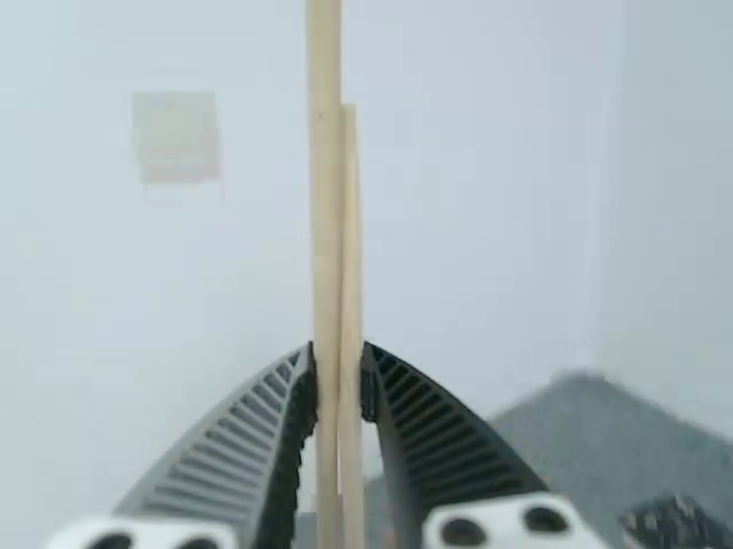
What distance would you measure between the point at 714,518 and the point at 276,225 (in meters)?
0.487

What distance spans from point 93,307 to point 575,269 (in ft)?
1.865

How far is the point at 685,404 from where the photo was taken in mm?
613

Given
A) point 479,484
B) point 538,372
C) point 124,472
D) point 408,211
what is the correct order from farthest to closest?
point 538,372 → point 408,211 → point 124,472 → point 479,484

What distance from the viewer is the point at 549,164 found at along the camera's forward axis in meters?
0.603

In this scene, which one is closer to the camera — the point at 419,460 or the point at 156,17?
the point at 419,460

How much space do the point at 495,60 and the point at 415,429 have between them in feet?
1.637

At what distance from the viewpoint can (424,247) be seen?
0.530 m

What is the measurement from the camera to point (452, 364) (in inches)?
23.44

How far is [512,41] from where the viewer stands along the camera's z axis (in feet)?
1.709

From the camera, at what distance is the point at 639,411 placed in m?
0.648

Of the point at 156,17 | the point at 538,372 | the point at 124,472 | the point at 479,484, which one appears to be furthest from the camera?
the point at 538,372

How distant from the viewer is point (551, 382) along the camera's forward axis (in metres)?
0.714

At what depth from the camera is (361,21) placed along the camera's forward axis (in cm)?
43.1

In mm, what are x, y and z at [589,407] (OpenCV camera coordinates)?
(285, 168, 660)

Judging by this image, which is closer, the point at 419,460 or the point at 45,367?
the point at 419,460

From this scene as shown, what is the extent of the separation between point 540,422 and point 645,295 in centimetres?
19.8

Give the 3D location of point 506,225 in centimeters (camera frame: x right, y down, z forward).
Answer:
(16.2, -5.7, 59.0)

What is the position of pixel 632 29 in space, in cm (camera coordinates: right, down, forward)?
(29.2, -26.8, 56.4)

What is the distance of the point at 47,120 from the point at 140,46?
78 millimetres

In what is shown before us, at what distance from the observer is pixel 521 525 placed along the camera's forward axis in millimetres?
73

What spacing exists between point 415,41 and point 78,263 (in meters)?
0.331

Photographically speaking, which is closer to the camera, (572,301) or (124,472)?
(124,472)
